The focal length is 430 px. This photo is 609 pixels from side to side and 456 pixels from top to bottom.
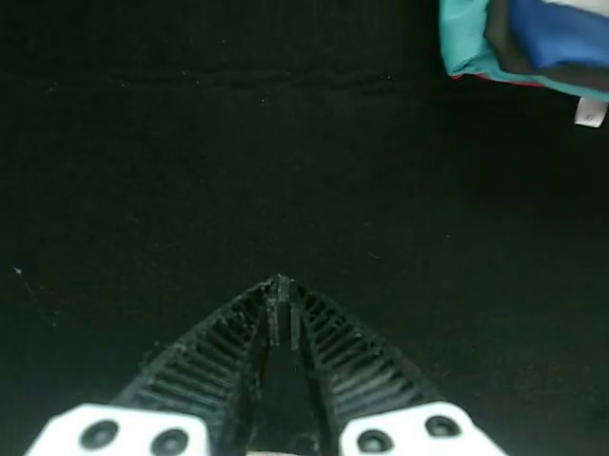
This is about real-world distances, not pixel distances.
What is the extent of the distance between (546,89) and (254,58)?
0.527 ft

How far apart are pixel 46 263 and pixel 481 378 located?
25.4cm

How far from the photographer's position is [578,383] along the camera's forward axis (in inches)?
9.79

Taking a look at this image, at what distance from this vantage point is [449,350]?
24.7 cm

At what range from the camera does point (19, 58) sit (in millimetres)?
234

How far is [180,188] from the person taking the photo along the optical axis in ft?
0.788

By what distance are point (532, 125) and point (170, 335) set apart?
0.233m

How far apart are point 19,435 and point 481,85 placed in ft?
1.077

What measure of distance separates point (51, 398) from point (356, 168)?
216mm

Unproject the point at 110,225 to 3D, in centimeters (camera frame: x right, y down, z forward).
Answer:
(-10.5, 0.1, 24.1)

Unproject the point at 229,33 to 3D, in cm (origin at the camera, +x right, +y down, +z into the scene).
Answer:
(-3.8, -10.3, 23.5)

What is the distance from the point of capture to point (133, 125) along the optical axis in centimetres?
23.8

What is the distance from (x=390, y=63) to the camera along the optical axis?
0.237 m

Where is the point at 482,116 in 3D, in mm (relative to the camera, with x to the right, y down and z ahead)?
(100, -59, 239)

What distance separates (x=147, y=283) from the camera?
243mm

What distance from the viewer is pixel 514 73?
7.44 inches

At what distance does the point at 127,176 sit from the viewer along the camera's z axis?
239 millimetres

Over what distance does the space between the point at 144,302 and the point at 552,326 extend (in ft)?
0.759
